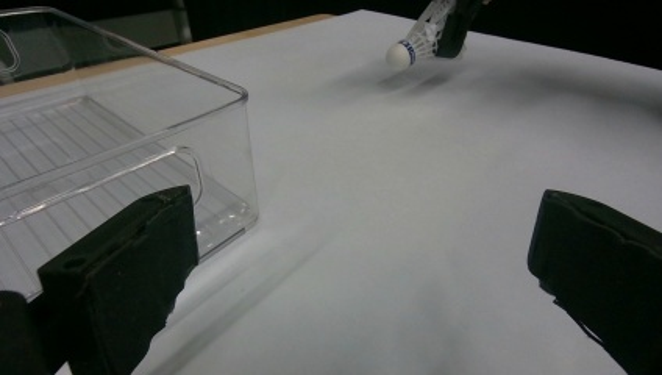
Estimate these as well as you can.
Operator: Which sits further from the lens, the spot at pixel (206, 97) or the shuttlecock at (414, 49)? Format: JSON
Robot: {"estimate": "shuttlecock at (414, 49)"}
Operator: How far does the camera sit from the spot at pixel (209, 216)? Answer in cm. Roughly is fine. Format: JSON
Robot: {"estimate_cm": 16}
Operator: Is the spot at pixel (288, 180) farther from the camera than the spot at pixel (467, 75), or is it the other way around? Format: JSON
Robot: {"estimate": "spot at pixel (467, 75)"}
Operator: Depth order question: does the spot at pixel (153, 232) come after the spot at pixel (81, 99) going away from the camera? Format: JSON
Robot: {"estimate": false}
Operator: i need the depth for the spot at pixel (378, 332)
Answer in cm. Roughly is fine. Format: JSON
Robot: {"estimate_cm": 15}
Operator: What is the Euclidean distance between the spot at pixel (206, 97) and the shuttlecock at (414, 49)? Answer in cm. Roughly is fine. Format: JSON
Robot: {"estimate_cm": 23}
